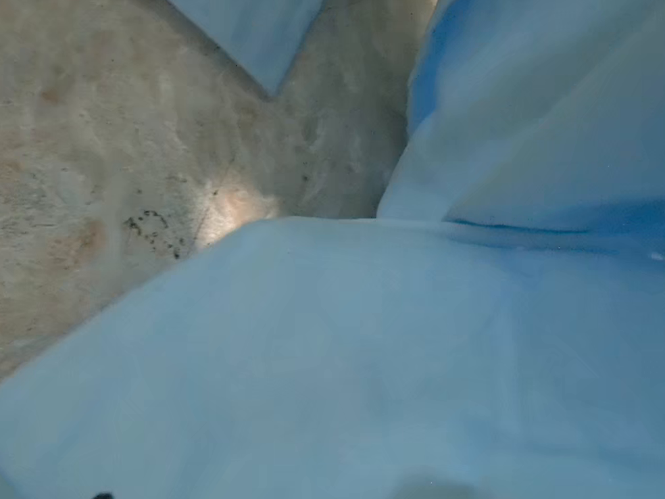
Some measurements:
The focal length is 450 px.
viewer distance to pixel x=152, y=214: 21.8 cm.
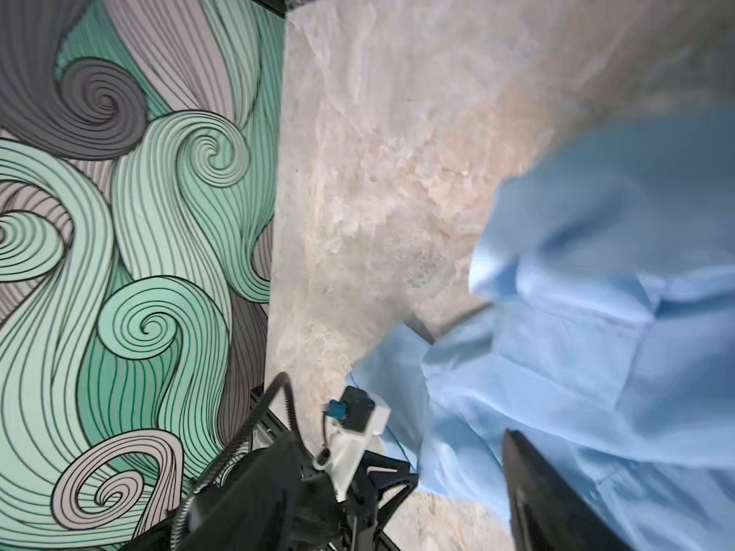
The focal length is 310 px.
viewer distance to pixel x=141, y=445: 62.4 cm.
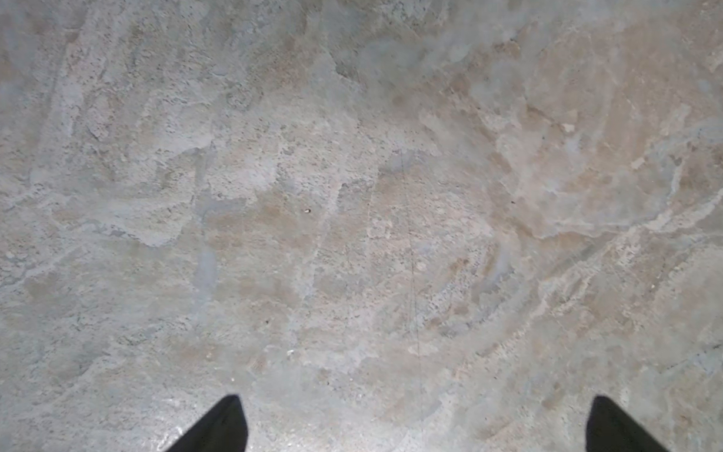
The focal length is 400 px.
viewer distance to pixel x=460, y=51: 22.0 cm.
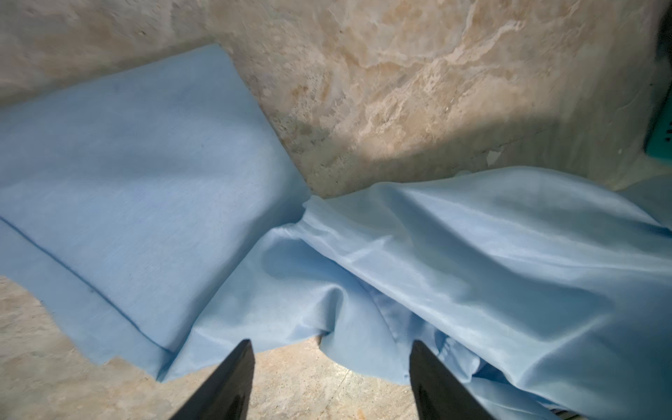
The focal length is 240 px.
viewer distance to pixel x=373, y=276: 14.1 cm.
